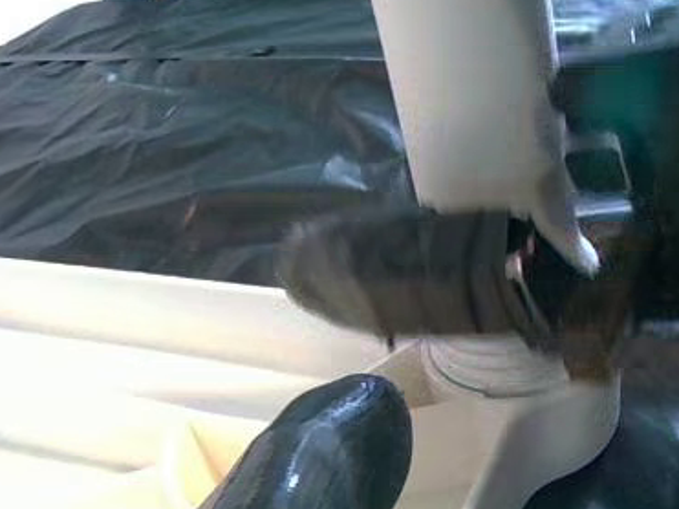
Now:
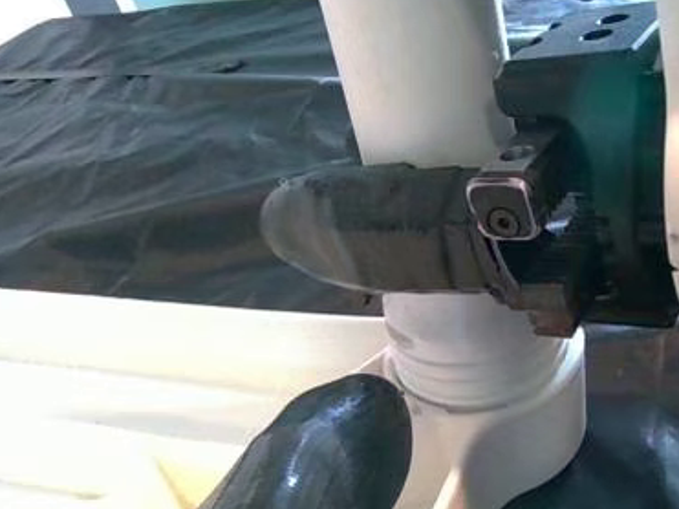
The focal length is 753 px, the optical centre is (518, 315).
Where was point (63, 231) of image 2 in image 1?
[97, 210]
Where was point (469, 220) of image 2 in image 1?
moved
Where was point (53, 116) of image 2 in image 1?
[87, 97]
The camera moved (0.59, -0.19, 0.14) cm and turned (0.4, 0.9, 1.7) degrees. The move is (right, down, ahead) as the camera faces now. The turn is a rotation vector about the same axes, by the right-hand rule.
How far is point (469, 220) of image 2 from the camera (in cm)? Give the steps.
Match in image 1: it moved, so can't triangulate
Depth ≈ 12.9 cm
